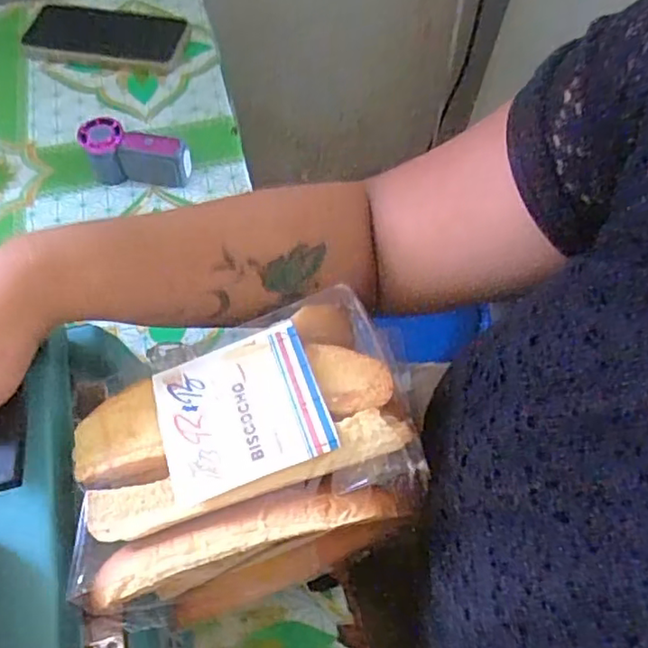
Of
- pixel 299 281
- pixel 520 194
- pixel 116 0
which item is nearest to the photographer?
pixel 520 194

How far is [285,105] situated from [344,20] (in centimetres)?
20.9

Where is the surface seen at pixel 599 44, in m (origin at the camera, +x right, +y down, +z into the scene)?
(0.106, -0.108, 0.256)

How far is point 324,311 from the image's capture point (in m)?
0.319

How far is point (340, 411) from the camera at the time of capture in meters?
0.272

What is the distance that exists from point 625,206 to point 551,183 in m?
0.036

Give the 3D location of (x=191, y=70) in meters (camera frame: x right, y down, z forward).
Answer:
(-0.138, -0.259, 0.646)

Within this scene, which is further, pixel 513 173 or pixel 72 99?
pixel 72 99

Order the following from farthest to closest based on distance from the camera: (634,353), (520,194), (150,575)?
(520,194), (150,575), (634,353)

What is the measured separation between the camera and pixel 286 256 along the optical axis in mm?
320

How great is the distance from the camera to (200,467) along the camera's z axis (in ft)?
0.858

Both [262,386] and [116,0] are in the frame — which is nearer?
[262,386]

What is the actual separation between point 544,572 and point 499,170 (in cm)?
17.5

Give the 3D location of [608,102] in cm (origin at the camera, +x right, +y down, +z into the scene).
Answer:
(10.5, -8.2, 24.5)

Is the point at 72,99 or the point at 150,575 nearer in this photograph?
the point at 150,575

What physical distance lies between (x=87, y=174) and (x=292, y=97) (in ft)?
2.598

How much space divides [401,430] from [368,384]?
0.028 metres

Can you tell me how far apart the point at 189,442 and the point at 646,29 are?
23.6 centimetres

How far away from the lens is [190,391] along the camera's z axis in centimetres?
28.4

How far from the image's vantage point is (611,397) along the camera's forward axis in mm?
220

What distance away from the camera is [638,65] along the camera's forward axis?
235 mm

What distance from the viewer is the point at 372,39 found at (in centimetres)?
117.9

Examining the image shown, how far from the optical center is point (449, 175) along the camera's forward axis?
1.082 feet
